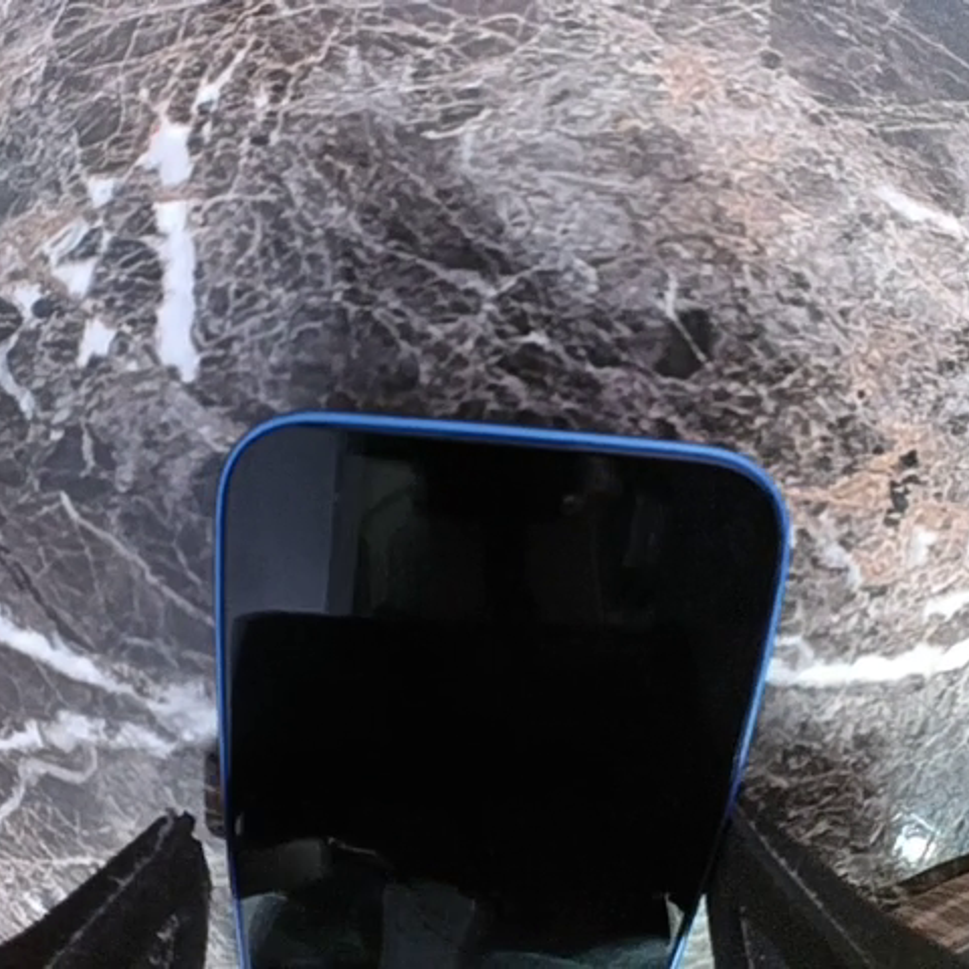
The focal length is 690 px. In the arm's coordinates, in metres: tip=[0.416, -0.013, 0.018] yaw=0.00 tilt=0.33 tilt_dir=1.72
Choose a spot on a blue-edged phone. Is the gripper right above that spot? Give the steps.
Blue-edged phone: pixel (499, 667)
Going straight down, the gripper lands at: (458, 854)
Offset right in the picture ≈ 0.005 m
Offset up in the picture ≈ 0.032 m
Picture right, in the arm's axes = (cos(yaw), sin(yaw)) = (cos(0.00), sin(0.00)) = (1.000, 0.000)
Picture up, in the arm's axes = (-sin(yaw), cos(yaw)) = (0.000, 1.000)
Move = offset right × picture right + offset up × picture up = 0.005 × (1.000, 0.000) + 0.032 × (0.000, 1.000) = (0.005, 0.032) m
Target = tip + move = (0.416, -0.013) + (0.005, 0.032) = (0.421, 0.019) m
Distance to move = √(0.005² + 0.032²) = 0.032 m
Lined up (within 0.02 m)? 0.032 ≥ 0.02, so no
